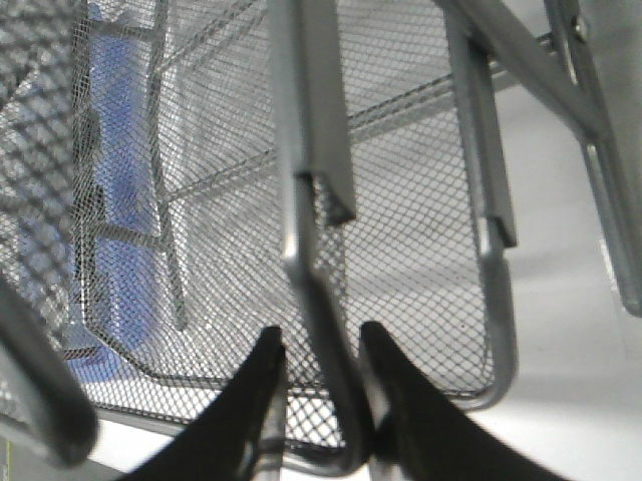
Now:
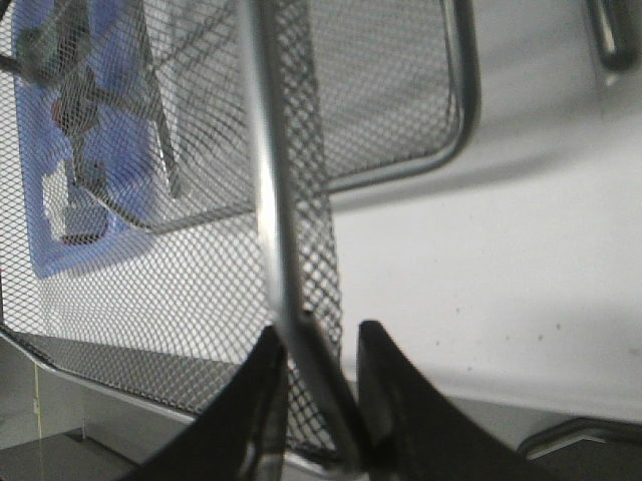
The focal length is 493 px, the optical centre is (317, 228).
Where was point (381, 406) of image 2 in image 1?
on the gripper
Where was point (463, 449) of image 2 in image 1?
on the gripper
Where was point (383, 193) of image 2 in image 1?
hidden
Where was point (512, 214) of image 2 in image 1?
[552, 450]
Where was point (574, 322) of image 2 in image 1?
out of view
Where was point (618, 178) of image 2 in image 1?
out of view
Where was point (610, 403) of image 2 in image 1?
out of view
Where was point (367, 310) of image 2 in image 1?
out of view
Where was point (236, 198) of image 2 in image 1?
hidden
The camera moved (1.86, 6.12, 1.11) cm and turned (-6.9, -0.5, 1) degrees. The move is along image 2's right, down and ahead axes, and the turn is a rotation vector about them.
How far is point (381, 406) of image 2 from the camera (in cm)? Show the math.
Match in image 1: it moves with the camera, so can't triangulate
Estimated depth: about 8.1 cm
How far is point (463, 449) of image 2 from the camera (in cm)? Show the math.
Match in image 1: it moves with the camera, so can't triangulate
Estimated depth: about 6.5 cm
